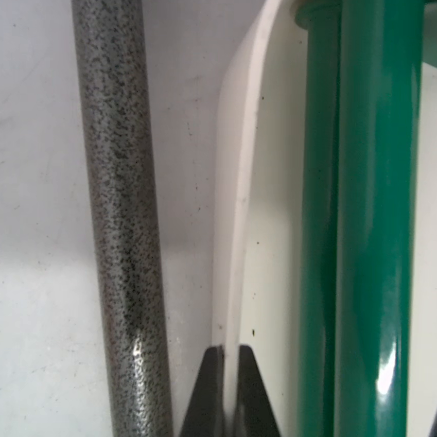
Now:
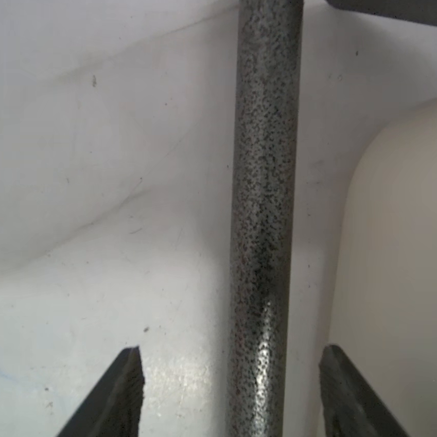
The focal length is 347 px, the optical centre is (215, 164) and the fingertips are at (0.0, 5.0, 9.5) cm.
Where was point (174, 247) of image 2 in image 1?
[44, 178]
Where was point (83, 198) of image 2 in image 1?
out of view
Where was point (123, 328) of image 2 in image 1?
out of view
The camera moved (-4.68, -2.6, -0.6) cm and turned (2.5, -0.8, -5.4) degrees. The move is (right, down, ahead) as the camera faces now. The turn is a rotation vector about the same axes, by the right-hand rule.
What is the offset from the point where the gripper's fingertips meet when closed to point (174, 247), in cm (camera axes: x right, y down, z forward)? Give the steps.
In image 1: (44, 178)
Lens distortion: small
Corrected for the turn = (44, 178) rotated by (-2.5, 0.8, 5.4) degrees = (48, 177)
Shift in x = 48 - 174 = -126 px
Pixels from centre = 48 - 215 = -167 px
Depth = (focal length * move right - pixels from centre * move ahead) / shift = (347 * (-4.68) - (-167) * (-0.6)) / (-126) = (-1623.96 - 100.2) / (-126) = -1724.16 / (-126) = 13.7 cm
Right of the camera ~ -1.6 cm
Down from the camera ~ 3.1 cm
Offset = (right, down, depth) - fingertips = (-1.6, 3.1, 13.7) - (0.0, 5.0, 9.5) = (-1.6, -1.9, 4.2) cm
Between the fingers? no
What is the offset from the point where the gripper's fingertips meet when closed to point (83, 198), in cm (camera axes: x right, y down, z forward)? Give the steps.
In image 1: out of view, so can't triangulate
Estimated depth ~ 12.9 cm
Right of the camera = (x - centre x) * depth / focal length = (83 - 215) * 12.9 / 347 = -4.9 cm
Down from the camera = (y - centre y) * depth / focal length = (198 - 164) * 12.9 / 347 = 1.3 cm
Offset = (right, down, depth) - fingertips = (-4.9, 1.3, 12.9) - (0.0, 5.0, 9.5) = (-4.9, -3.7, 3.4) cm
Between the fingers? no
